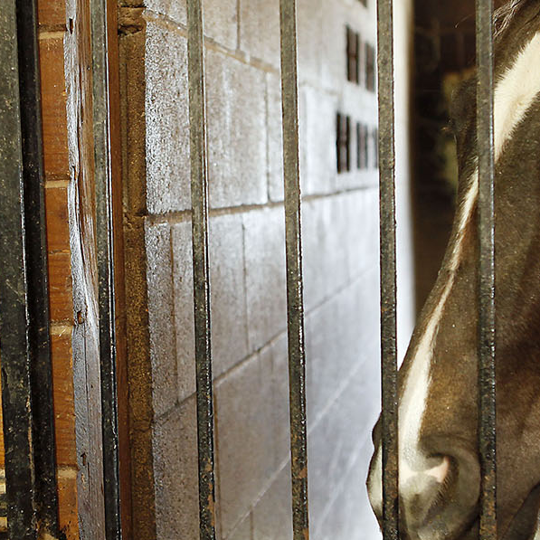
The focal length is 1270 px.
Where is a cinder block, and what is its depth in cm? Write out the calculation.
Pixel: (161, 317)
Endpoints: (156, 222), (165, 413)
Size in the image = √((165 - 156)² + (413 - 222)²) = 191 px
True size ≈ 20.6 cm
Depth = focal length · true size / size in the image = 1270 · 20.6 / 191 = 137.0 cm
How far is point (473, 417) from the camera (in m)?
0.990
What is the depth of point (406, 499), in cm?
97.6
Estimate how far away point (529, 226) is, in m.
1.026
